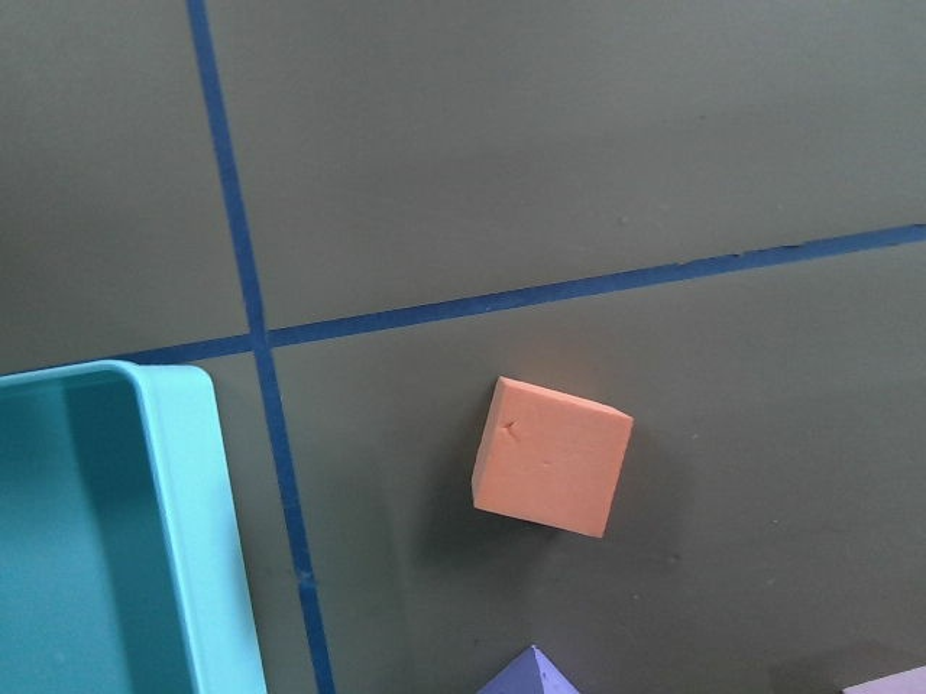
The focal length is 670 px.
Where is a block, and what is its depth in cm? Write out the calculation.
Position in the image: (551, 448)
Opposite edges: (533, 521), (566, 395)
Span in pixels = √((566 − 533)² + (521 − 395)²) = 130 px
True span ≈ 6.2 cm
Distance from the camera = focal length × true span ÷ span in pixels = 670 × 6.2 ÷ 130 = 32.0 cm
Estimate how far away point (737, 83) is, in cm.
36.8
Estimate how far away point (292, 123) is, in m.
0.363
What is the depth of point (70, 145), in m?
0.361
